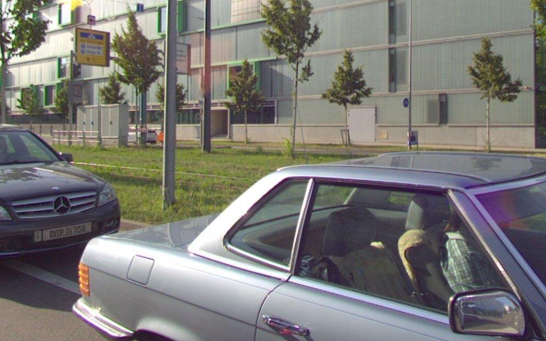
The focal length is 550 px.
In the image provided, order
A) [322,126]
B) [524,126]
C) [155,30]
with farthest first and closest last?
[155,30]
[322,126]
[524,126]

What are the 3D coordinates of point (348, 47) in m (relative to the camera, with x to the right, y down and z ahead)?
(6.17, -9.72, 43.65)

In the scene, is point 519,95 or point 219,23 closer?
point 519,95

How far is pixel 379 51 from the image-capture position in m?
41.9

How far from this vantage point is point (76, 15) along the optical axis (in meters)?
71.6

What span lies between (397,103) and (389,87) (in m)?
1.37

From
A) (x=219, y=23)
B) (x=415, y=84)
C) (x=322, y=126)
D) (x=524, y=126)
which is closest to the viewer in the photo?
(x=524, y=126)

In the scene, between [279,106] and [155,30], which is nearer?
[279,106]

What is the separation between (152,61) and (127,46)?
1.37 m

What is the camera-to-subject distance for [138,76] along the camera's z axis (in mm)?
26217

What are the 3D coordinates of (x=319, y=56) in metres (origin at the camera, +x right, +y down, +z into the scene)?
(3.89, -9.36, 45.45)

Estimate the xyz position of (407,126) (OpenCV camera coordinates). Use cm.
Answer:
(1003, -320, 4056)

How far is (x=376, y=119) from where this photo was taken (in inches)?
1663

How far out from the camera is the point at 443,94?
38.5m

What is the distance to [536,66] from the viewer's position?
34.8 meters

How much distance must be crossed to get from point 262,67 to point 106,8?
28.0 metres

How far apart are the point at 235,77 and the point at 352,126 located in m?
10.2

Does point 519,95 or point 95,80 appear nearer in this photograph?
point 519,95

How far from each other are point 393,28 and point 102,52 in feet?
70.0

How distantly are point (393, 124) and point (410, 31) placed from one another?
6920 millimetres

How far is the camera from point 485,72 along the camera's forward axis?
99.6ft

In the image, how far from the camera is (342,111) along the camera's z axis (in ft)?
146

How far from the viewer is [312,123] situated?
153 ft
